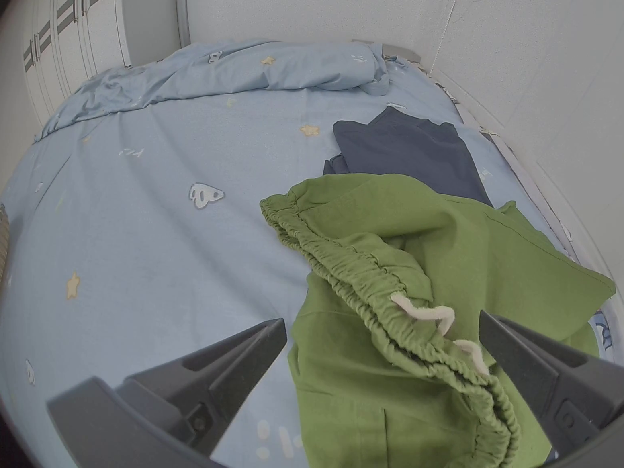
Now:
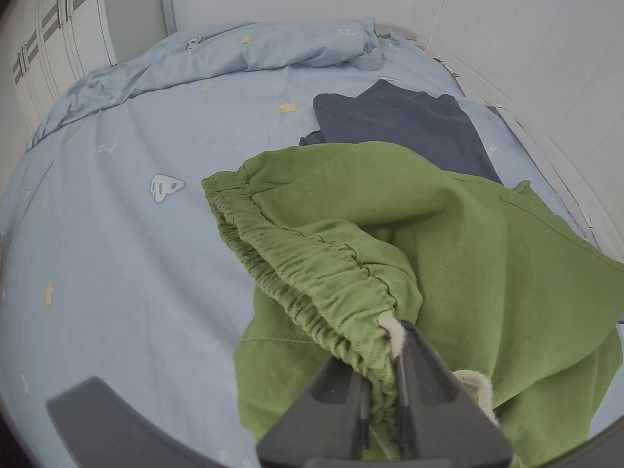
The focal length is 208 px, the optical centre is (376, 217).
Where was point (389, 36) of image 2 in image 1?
[395, 59]
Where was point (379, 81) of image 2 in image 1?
[388, 108]
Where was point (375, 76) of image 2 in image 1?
[384, 102]
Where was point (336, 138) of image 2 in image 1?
[359, 165]
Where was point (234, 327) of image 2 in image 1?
[277, 312]
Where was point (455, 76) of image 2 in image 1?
[455, 102]
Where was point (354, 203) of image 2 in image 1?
[379, 218]
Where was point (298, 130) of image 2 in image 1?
[322, 152]
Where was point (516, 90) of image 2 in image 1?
[509, 118]
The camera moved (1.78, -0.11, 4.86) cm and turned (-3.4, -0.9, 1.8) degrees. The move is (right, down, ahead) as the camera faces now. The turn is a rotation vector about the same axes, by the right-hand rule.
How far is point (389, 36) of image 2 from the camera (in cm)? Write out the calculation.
Same point in image 1: (395, 59)
Lens distortion: too large to triangulate
Depth ≈ 66.4 cm
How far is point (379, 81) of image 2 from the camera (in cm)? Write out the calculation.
Same point in image 1: (388, 108)
Lens distortion: too large to triangulate
Depth ≈ 36.4 cm
